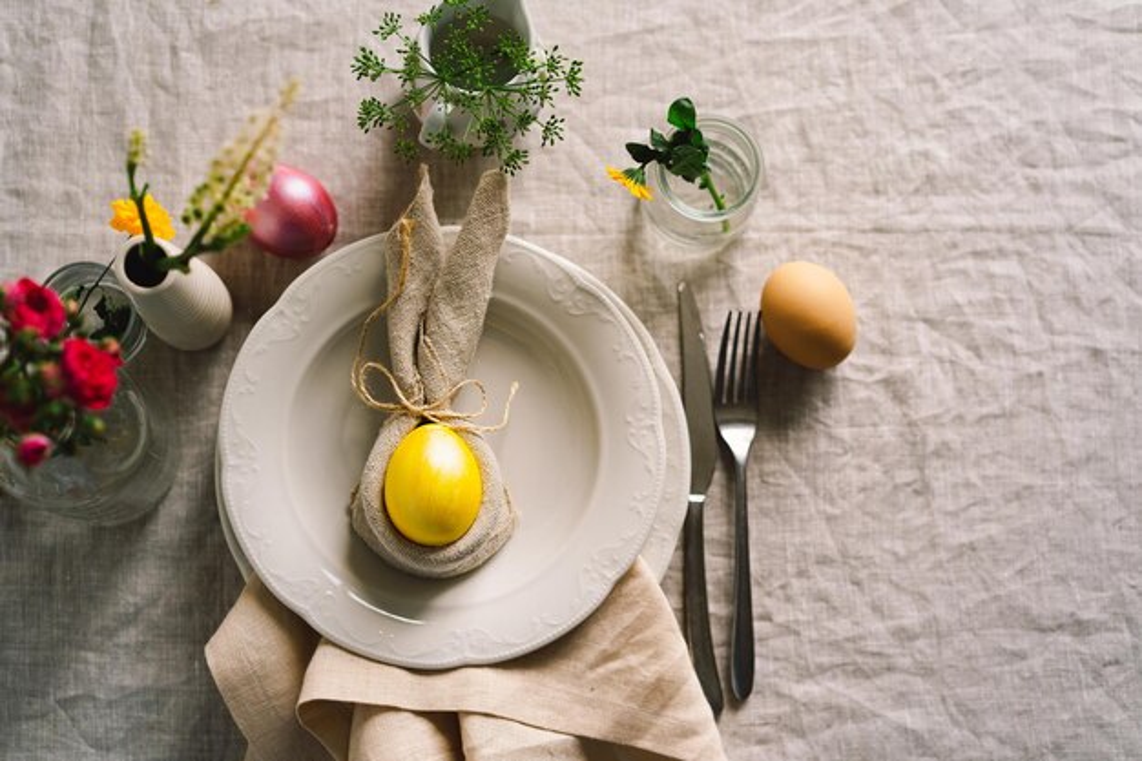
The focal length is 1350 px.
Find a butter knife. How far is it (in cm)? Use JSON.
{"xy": [697, 491], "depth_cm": 67.8}
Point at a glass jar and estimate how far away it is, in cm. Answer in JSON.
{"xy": [699, 203], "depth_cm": 69.8}
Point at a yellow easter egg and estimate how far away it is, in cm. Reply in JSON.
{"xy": [433, 486], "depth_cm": 60.8}
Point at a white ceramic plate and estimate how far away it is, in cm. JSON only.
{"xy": [674, 455], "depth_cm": 66.0}
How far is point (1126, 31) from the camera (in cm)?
72.7
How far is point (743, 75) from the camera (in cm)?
71.2
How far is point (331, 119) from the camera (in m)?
0.702
